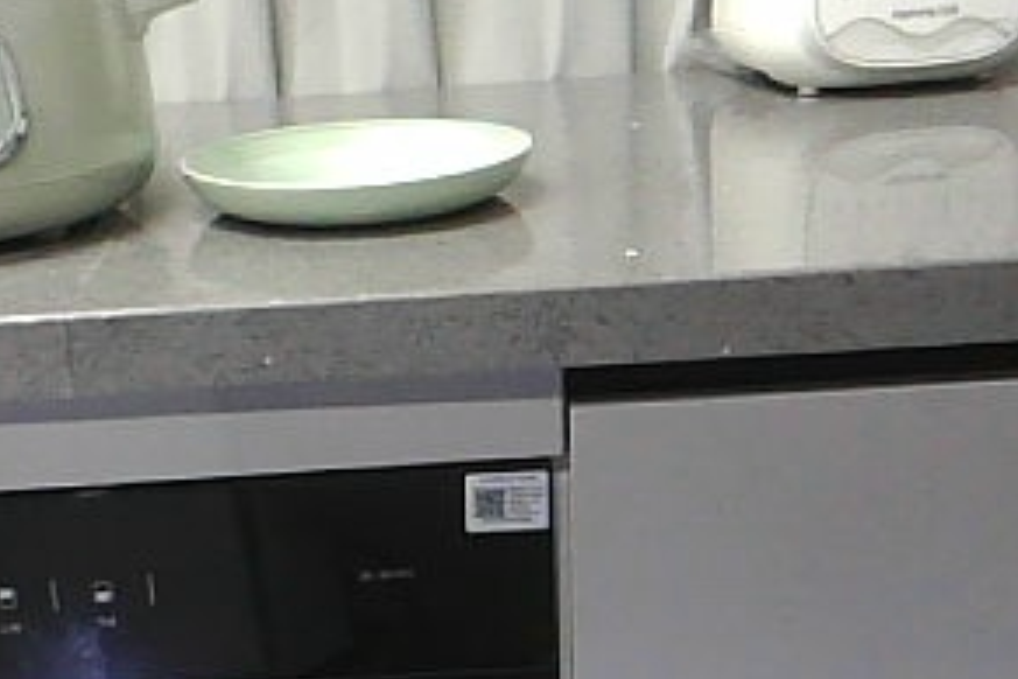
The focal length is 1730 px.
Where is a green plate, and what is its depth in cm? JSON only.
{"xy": [358, 152], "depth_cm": 104.4}
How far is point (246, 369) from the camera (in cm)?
79.7
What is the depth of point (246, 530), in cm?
84.0
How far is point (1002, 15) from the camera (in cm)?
117.0
